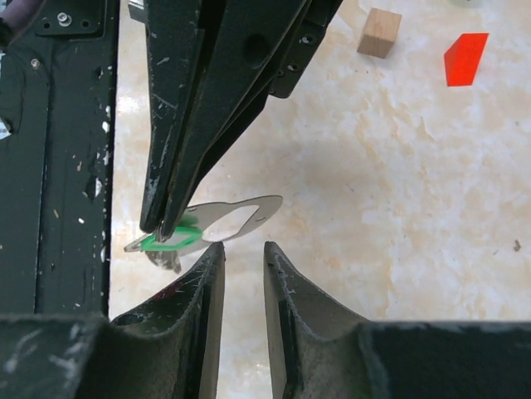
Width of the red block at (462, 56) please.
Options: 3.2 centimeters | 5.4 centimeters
3.2 centimeters
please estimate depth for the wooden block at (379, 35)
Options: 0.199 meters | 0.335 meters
0.335 meters
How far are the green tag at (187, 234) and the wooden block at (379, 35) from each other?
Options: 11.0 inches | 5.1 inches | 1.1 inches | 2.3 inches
11.0 inches
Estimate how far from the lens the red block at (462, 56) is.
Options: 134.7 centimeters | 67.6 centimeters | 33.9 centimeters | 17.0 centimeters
33.9 centimeters
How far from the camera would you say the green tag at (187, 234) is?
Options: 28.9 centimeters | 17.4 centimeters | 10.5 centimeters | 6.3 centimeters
17.4 centimeters
